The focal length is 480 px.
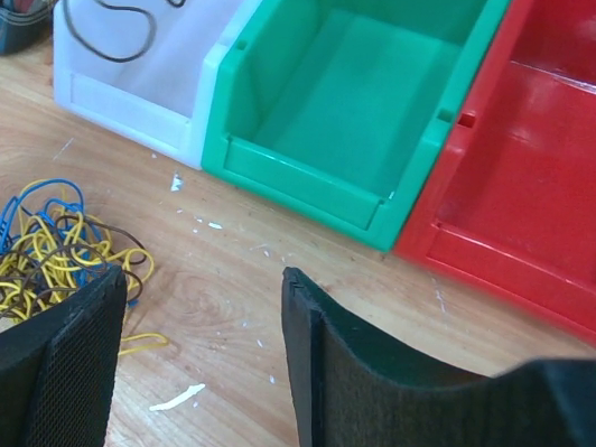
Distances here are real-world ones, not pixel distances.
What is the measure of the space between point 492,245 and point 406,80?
0.468 feet

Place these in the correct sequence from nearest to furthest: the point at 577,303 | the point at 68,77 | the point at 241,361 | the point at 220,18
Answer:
the point at 577,303
the point at 241,361
the point at 68,77
the point at 220,18

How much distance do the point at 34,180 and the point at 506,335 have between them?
317mm

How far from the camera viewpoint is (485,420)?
0.046 m

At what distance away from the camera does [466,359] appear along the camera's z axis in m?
0.277

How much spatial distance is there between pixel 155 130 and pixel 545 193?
23.8 centimetres

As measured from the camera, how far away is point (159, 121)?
0.288 meters

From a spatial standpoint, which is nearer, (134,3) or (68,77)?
(68,77)

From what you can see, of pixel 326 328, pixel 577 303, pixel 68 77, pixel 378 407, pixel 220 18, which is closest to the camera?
pixel 378 407

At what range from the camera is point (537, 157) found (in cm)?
31.8

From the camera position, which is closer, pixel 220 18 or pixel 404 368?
pixel 404 368

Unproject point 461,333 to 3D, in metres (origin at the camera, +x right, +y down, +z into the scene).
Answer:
(0.088, 0.061, 0.282)

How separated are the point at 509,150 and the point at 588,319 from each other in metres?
0.115

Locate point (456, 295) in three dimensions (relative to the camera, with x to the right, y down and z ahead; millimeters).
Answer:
(88, 41, 290)

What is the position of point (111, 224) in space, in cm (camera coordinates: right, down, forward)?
(-12.5, 0.1, 30.9)

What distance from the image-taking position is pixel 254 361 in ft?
0.908

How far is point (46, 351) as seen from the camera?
0.078 m

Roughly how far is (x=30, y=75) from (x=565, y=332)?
396 mm

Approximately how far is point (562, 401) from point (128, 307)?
28.1 centimetres

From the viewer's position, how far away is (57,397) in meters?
0.083

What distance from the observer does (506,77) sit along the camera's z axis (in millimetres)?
338

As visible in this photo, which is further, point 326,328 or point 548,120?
point 548,120

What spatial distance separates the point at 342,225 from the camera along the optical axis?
0.889 feet
